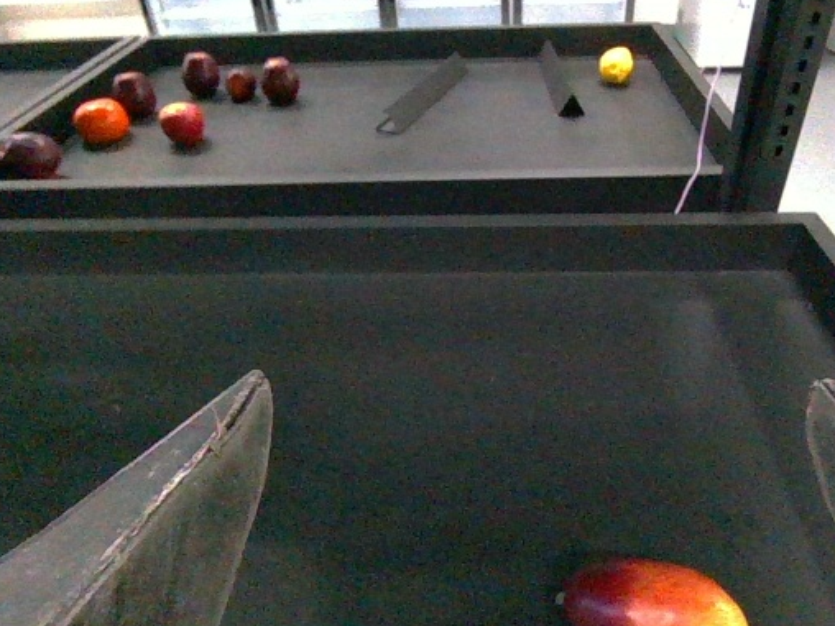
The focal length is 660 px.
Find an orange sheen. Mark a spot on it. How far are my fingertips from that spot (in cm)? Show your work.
Where the fingertips would meet: pixel (536, 401), depth ≈ 10.0 cm
Orange sheen: pixel (653, 603), depth ≈ 44.3 cm
Forward = object depth − fingertip depth = 44.3 − 10.0 = 34.3 cm
Right of the fingertips ≈ 10.6 cm
Down from the fingertips ≈ 21.6 cm
Straight-line distance = √(forward² + right² + down²) = √(34.3² + 10.6² + 21.6²) = 41.9 cm
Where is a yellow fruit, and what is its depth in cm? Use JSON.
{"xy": [617, 64], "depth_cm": 131.1}
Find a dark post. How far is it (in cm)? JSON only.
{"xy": [789, 35], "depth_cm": 69.0}
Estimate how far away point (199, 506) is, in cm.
7.6
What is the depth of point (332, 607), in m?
0.478
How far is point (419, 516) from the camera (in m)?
0.540
